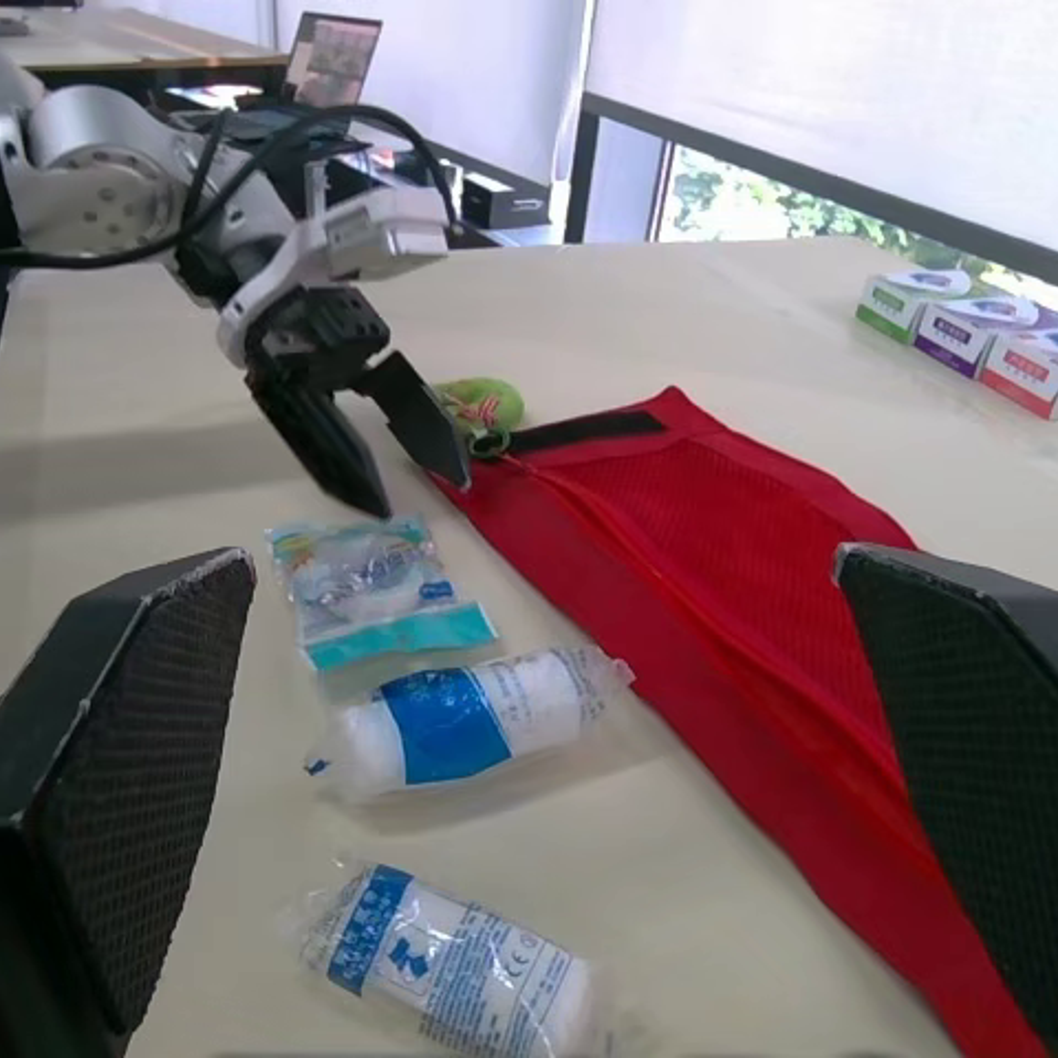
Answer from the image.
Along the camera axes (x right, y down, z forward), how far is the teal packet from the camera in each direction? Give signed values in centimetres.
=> [-3.6, 2.3, 36.5]
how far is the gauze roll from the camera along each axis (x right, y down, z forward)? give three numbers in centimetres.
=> [-0.4, 6.2, 27.2]
